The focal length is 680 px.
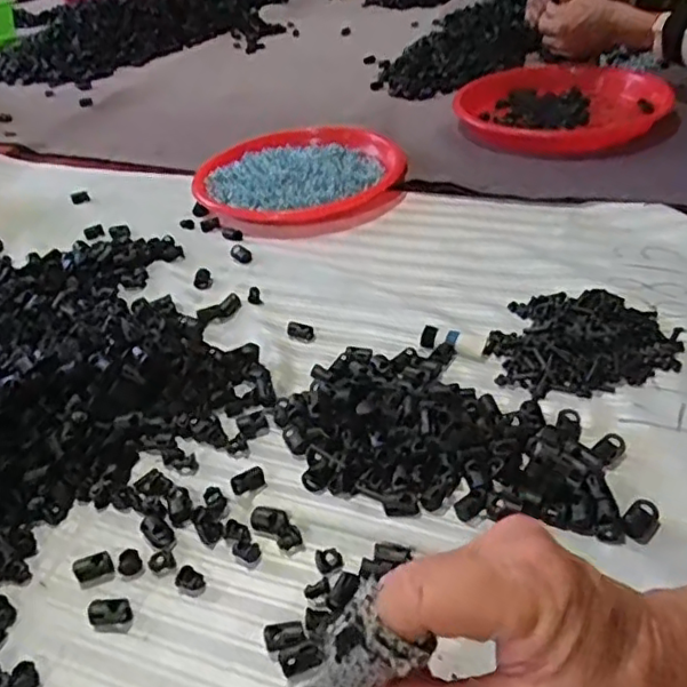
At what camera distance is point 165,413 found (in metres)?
0.456

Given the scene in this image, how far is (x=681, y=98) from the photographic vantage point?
0.723m

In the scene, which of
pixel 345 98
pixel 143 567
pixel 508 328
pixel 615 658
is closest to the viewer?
pixel 615 658

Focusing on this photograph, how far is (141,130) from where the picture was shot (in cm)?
95.2

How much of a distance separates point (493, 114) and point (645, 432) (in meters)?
0.492

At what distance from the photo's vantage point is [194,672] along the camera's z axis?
13.08 inches

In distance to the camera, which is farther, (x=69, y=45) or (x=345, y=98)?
(x=69, y=45)

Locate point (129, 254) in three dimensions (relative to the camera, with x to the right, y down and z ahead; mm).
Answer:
(-197, -82, 632)

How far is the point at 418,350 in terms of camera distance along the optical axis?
50.1 cm

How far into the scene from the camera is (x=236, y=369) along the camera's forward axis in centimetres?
49.4

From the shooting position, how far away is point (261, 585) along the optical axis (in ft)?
1.201

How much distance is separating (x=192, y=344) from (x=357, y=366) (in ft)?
0.391

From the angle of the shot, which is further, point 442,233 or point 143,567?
point 442,233

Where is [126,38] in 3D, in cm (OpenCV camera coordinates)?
(-35.8, -50.4, 113.2)

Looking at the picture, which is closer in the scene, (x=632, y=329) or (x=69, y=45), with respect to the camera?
(x=632, y=329)

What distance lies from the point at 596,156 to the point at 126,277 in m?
0.472

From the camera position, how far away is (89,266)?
613 mm

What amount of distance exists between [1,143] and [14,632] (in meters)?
0.739

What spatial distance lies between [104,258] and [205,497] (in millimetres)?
306

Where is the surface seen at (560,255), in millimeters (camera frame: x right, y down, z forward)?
(181, -73, 567)

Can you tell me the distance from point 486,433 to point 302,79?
0.771m

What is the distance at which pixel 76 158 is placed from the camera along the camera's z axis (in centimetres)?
86.0

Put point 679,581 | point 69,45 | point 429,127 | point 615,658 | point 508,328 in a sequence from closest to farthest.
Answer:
point 615,658
point 679,581
point 508,328
point 429,127
point 69,45
